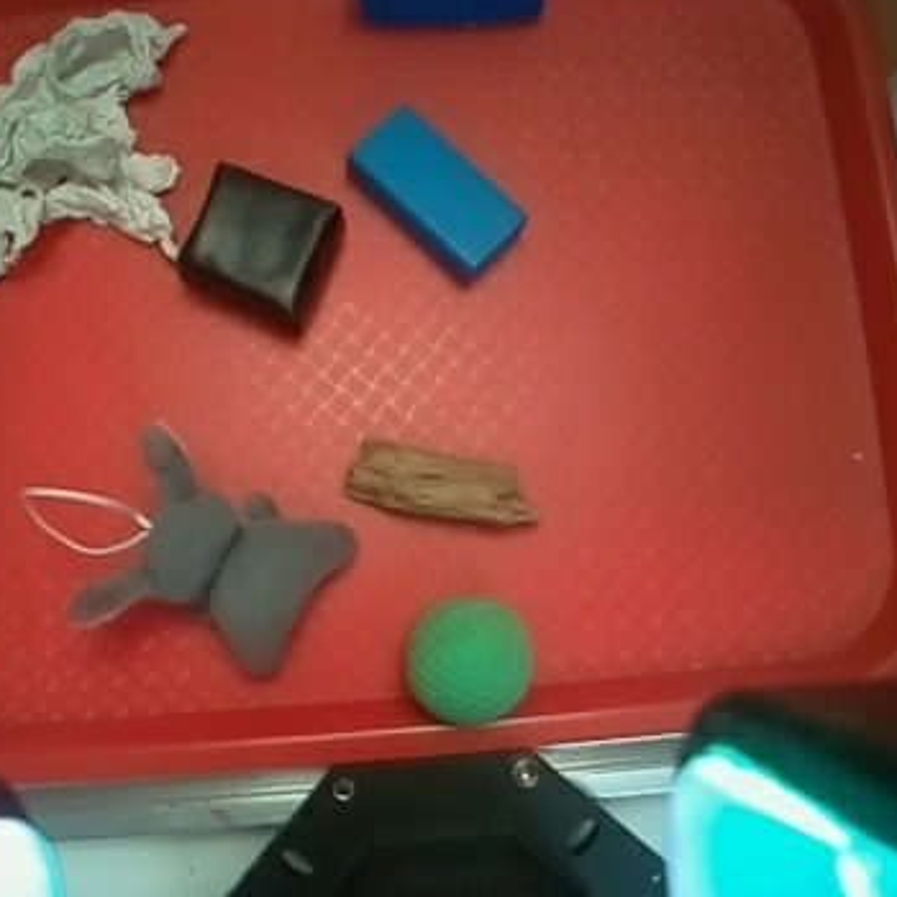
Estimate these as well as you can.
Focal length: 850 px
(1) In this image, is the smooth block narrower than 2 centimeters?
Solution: no
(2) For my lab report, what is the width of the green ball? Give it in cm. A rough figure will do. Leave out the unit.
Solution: 4
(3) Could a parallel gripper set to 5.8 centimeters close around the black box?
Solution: yes
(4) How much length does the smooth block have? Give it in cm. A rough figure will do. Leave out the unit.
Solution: 6
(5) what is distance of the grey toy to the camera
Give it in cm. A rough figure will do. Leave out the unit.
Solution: 26
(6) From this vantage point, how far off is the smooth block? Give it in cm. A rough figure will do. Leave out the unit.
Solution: 29
